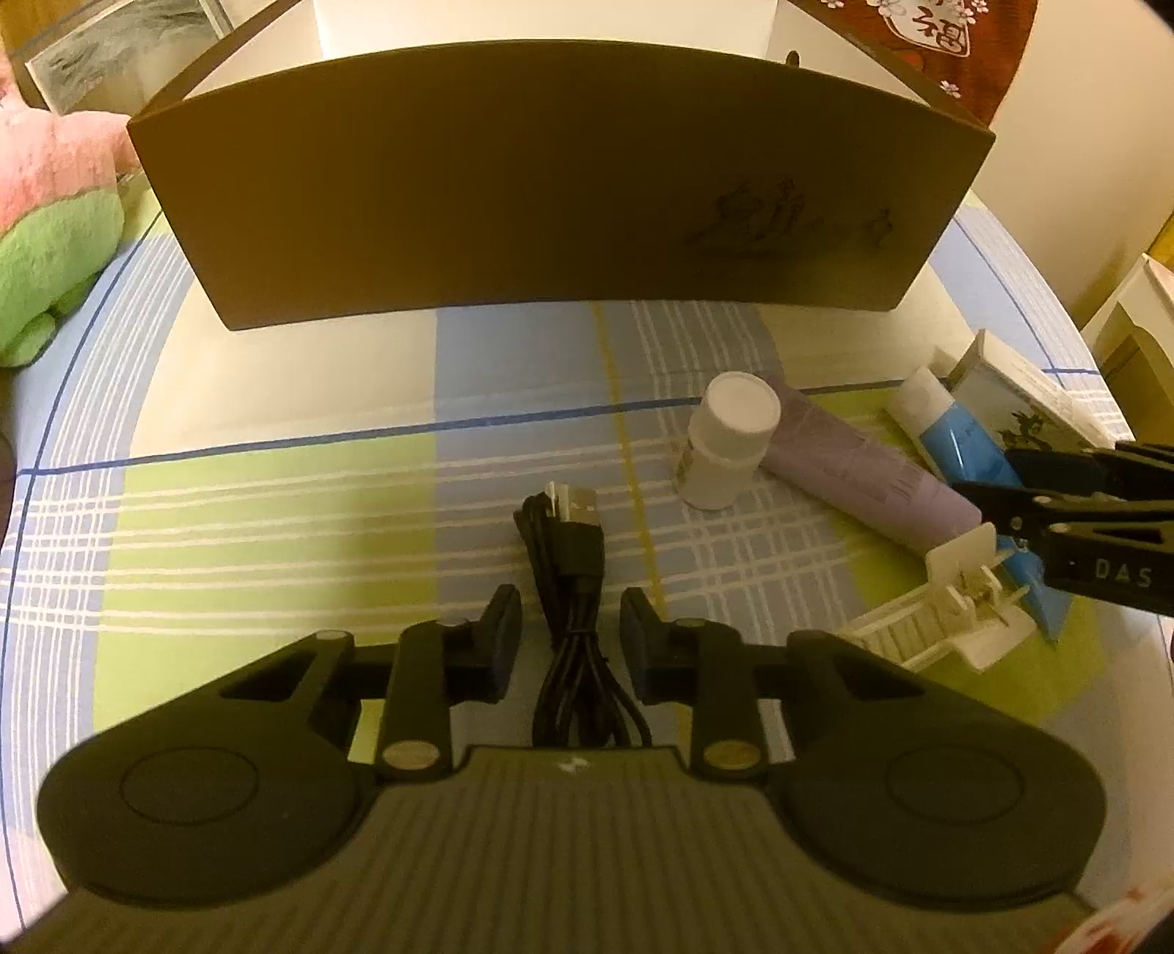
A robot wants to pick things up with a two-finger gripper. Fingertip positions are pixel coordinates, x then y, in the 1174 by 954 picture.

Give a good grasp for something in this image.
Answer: [[657, 422], [774, 492]]

